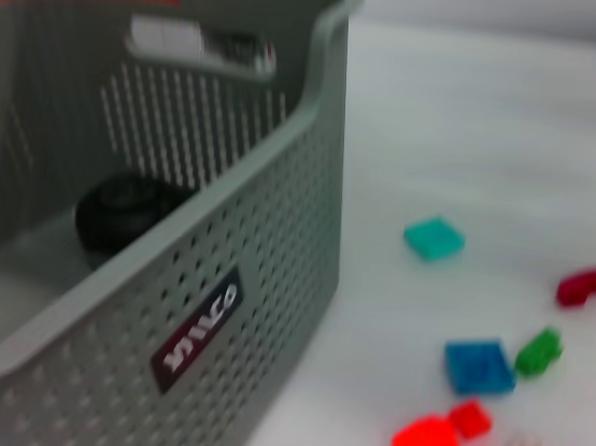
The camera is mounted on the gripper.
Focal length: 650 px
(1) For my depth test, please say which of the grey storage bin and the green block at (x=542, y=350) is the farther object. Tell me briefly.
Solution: The green block sits farther back.
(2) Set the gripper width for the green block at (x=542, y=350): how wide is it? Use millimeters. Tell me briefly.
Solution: Looks like 16 millimeters.
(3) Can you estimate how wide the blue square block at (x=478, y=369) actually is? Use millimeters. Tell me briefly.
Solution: Best guess: 34 millimeters.
